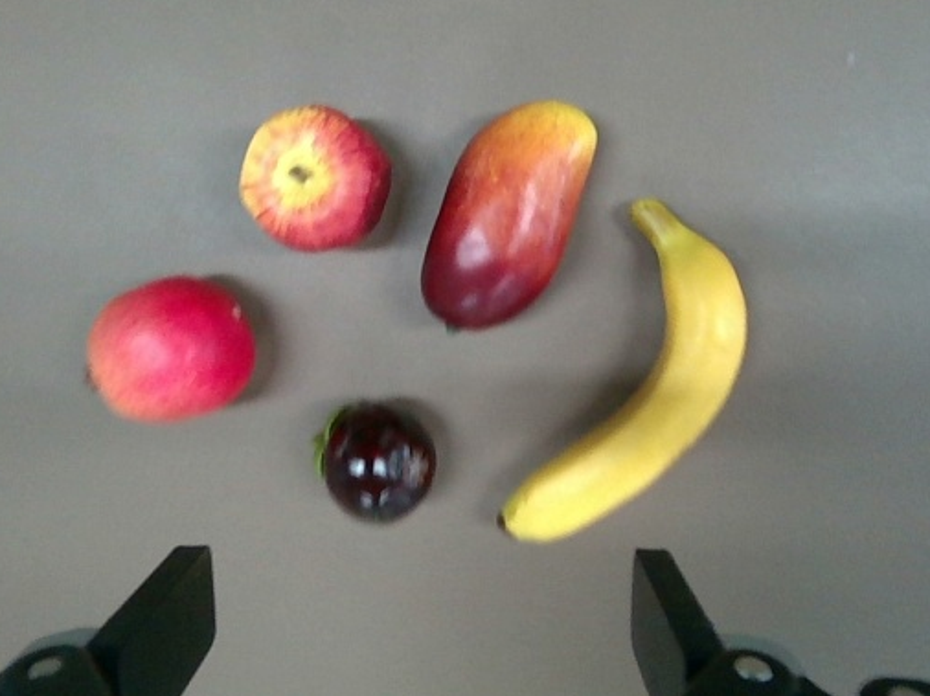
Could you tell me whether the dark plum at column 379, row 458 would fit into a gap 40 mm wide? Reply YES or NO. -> NO
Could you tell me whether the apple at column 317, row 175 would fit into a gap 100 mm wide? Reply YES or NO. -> YES
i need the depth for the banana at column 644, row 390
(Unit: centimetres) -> The depth is 36.9 cm.
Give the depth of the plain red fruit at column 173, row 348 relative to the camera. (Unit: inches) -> Approximately 13.5 in.
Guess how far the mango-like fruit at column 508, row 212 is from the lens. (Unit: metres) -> Estimated at 0.328 m.
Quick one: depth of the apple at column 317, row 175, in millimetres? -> Around 326 mm.
